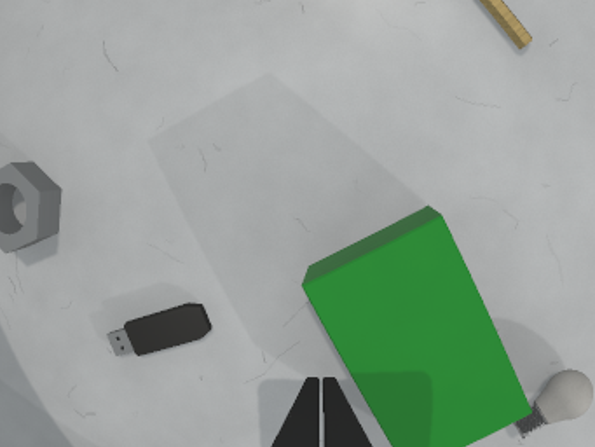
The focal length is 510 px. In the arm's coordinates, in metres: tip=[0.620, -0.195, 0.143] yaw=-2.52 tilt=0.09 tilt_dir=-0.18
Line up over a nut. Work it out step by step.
Nut: pixel (2, 210)
Going straight down, the gripper lands at: (329, 330)
Error right in the image ≈ -0.166 m
Error up in the image ≈ 0.041 m
Image right, in the arm's axes = (cos(yaw), sin(yaw)) = (cos(-2.52), sin(-2.52)) = (-0.813, -0.582)
Image up, in the arm's axes = (-sin(yaw), cos(yaw)) = (0.582, -0.813)
Move = error right × image right + error up × image up = -0.166 × (-0.813, -0.582) + 0.041 × (0.582, -0.813) = (0.159, 0.063) m
Goal = tip + move = (0.620, -0.195) + (0.159, 0.063) = (0.779, -0.132) m
Distance to move = √(0.159² + 0.063²) = 0.171 m
Lined up already (within 0.02 m)? 0.171 ≥ 0.02, so no
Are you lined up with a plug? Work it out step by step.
Plug: pixel (161, 330)
Going straight down, the gripper lands at: (329, 330)
Error right in the image ≈ -0.079 m
Error up in the image ≈ -0.015 m
Image right, in the arm's axes = (cos(yaw), sin(yaw)) = (cos(-2.52), sin(-2.52)) = (-0.813, -0.582)
Image up, in the arm's axes = (-sin(yaw), cos(yaw)) = (0.582, -0.813)
Move = error right × image right + error up × image up = -0.079 × (-0.813, -0.582) + (-0.015) × (0.582, -0.813) = (0.055, 0.058) m
Goal = tip + move = (0.620, -0.195) + (0.055, 0.058) = (0.675, -0.137) m
Distance to move = √(0.055² + 0.058²) = 0.080 m
Lined up (within 0.02 m)? 0.080 ≥ 0.02, so no
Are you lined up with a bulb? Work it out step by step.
Bulb: pixel (559, 400)
Going straight down, the gripper lands at: (329, 330)
Error right in the image ≈ 0.104 m
Error up in the image ≈ -0.045 m
Image right, in the arm's axes = (cos(yaw), sin(yaw)) = (cos(-2.52), sin(-2.52)) = (-0.813, -0.582)
Image up, in the arm's axes = (-sin(yaw), cos(yaw)) = (0.582, -0.813)
Move = error right × image right + error up × image up = 0.104 × (-0.813, -0.582) + (-0.045) × (0.582, -0.813) = (-0.111, -0.024) m
Goal = tip + move = (0.620, -0.195) + (-0.111, -0.024) = (0.509, -0.219) m
Distance to move = √((-0.111)² + (-0.024)²) = 0.114 m
Lined up (within 0.02 m)? 0.114 ≥ 0.02, so no
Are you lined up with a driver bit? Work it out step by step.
Driver bit: pixel (503, 16)
Going straight down, the gripper lands at: (329, 330)
Error right in the image ≈ 0.077 m
Error up in the image ≈ 0.127 m
Image right, in the arm's axes = (cos(yaw), sin(yaw)) = (cos(-2.52), sin(-2.52)) = (-0.813, -0.582)
Image up, in the arm's axes = (-sin(yaw), cos(yaw)) = (0.582, -0.813)
Move = error right × image right + error up × image up = 0.077 × (-0.813, -0.582) + 0.127 × (0.582, -0.813) = (0.011, -0.148) m
Goal = tip + move = (0.620, -0.195) + (0.011, -0.148) = (0.631, -0.343) m
Distance to move = √(0.011² + (-0.148)²) = 0.148 m
Lined up (within 0.02 m)? 0.148 ≥ 0.02, so no
